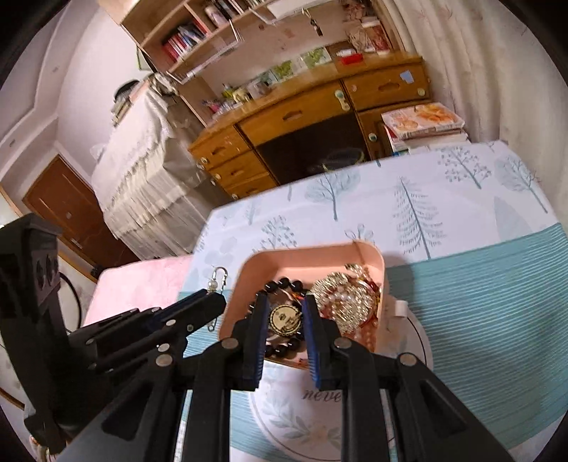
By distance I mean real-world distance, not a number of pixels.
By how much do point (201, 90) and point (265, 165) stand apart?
0.750 m

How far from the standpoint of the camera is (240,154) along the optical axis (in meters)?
1.006

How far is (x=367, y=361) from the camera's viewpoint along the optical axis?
6.6 centimetres

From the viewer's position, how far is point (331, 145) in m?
1.124

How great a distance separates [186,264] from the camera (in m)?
0.700

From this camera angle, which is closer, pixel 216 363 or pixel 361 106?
pixel 216 363

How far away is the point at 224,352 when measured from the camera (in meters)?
0.073

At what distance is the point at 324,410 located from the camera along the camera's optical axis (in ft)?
0.551

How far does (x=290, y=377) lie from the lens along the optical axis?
20.6cm

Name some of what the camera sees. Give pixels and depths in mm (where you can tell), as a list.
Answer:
- round gold medallion (284, 318)
- pink tray (369, 252): 210 mm
- gold clasp (217, 279)
- black bead bracelet (284, 284)

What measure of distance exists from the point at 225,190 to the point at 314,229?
41.34 inches

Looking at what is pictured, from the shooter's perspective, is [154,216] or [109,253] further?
[109,253]

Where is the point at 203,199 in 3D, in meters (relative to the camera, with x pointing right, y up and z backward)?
(-0.495, 0.279, -1.239)

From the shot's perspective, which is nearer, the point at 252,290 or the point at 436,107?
the point at 252,290

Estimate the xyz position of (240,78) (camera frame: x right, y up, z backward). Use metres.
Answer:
(-0.291, 1.074, -1.077)

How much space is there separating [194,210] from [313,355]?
4.396 feet

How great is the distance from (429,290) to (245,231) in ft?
1.043

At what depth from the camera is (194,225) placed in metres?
1.403
